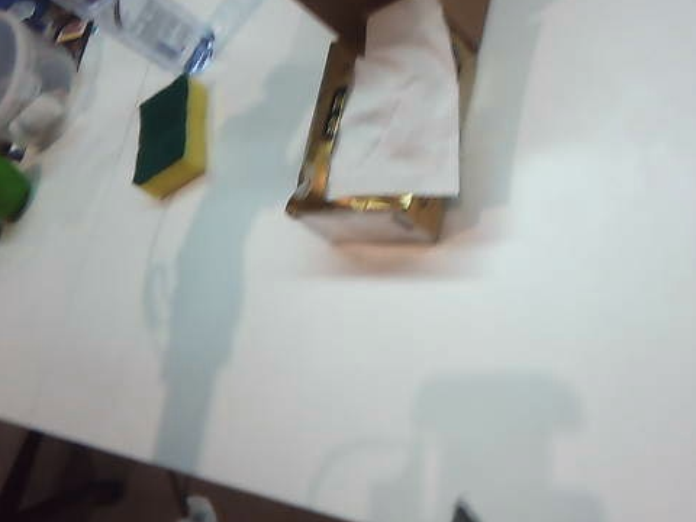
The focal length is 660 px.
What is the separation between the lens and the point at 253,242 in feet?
1.834

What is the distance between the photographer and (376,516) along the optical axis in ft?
1.299

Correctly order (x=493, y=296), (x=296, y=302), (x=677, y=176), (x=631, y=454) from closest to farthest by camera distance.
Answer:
(x=631, y=454) → (x=677, y=176) → (x=493, y=296) → (x=296, y=302)

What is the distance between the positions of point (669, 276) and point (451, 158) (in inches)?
5.57

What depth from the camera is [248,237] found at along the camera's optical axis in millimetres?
566

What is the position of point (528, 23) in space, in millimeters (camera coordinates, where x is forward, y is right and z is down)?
(441, 123, -161)

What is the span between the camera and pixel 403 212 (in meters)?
0.397

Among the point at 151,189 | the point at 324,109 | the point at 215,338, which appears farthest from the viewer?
the point at 151,189

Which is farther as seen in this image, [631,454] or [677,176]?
[677,176]

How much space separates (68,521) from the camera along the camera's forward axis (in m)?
2.049

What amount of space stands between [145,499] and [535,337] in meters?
1.733

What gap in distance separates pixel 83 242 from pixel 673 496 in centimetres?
64.4

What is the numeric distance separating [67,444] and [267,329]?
6.370ft

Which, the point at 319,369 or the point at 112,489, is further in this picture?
the point at 112,489

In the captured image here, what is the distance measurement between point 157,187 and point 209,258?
11.5cm

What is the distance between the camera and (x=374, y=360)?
0.435 m

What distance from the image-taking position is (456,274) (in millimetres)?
415

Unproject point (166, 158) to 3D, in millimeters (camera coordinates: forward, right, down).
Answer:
(638, -171, -97)

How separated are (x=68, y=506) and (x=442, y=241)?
1911 millimetres

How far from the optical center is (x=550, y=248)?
0.378m

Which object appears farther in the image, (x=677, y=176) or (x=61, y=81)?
(x=61, y=81)

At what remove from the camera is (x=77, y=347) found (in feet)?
2.246

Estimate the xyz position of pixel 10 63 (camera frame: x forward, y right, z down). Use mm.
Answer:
(893, -436, -257)
